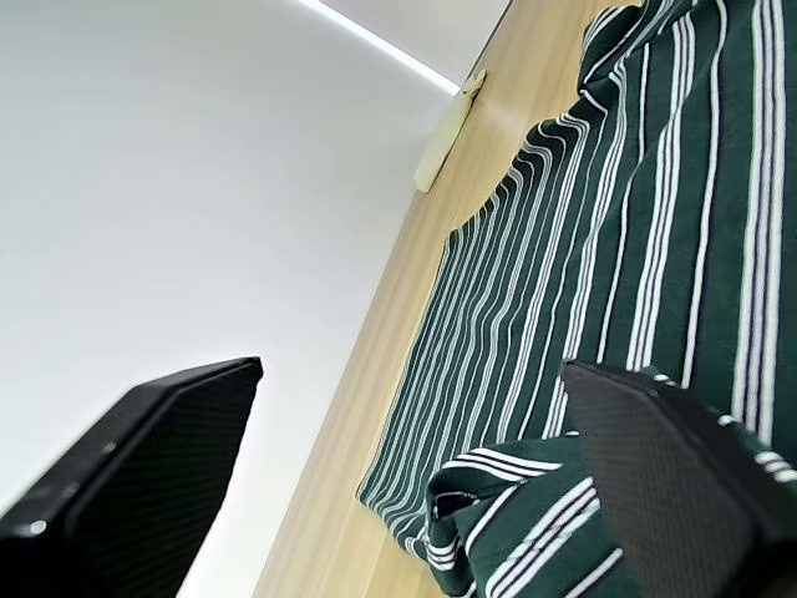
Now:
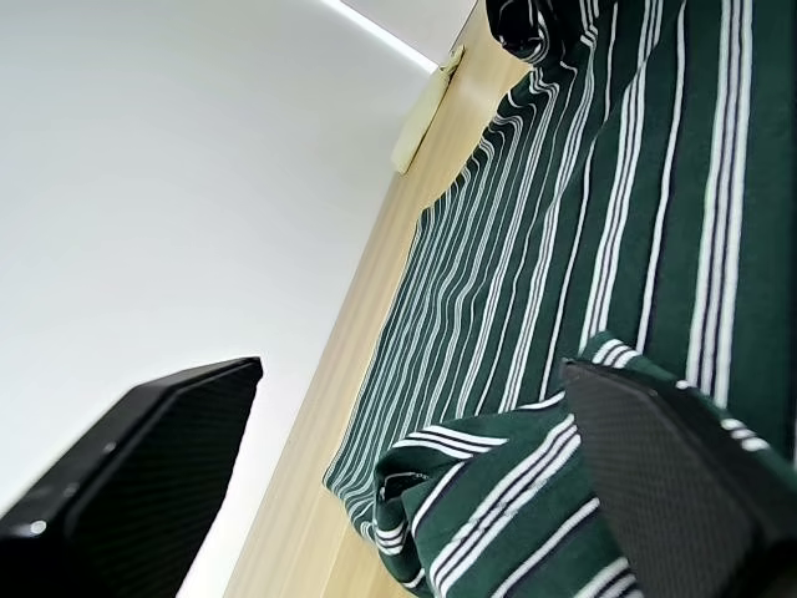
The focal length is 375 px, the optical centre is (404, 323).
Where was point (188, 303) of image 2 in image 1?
[217, 319]
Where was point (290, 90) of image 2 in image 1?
[316, 114]
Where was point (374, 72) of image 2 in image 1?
[395, 95]
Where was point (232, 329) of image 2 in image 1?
[258, 344]
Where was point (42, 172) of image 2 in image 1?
[82, 194]
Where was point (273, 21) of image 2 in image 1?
[299, 48]
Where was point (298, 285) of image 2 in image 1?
[321, 302]
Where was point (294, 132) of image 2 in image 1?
[319, 154]
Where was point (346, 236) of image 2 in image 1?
[368, 253]
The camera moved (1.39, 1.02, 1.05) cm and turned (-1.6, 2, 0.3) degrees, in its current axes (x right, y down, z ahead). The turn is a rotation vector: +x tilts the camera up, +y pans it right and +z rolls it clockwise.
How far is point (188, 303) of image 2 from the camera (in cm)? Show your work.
Same point in image 1: (217, 319)
Lens distortion: small
Without the rotation = (217, 319) rotated by (1.6, -2, -0.3) degrees = (200, 309)
Disparity in x = 200 − 188 = 12 px
Pixels from centre = 200 − 404 = -204 px
Depth = (focal length × move right − pixels from centre × move ahead) / disparity = (375 × 1.39 − (-204) × 1.05) / 12 = (521.25 − (-214.2)) / 12 = 735.45 / 12 = 61.3 cm
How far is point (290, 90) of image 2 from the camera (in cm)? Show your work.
Same point in image 1: (316, 114)
Lens distortion: small
Without the rotation = (316, 114) rotated by (1.6, -2, -0.3) degrees = (299, 99)
Disparity in x = 299 − 290 = 9 px, too small to triangulate
Depth ≈ 74.5 cm
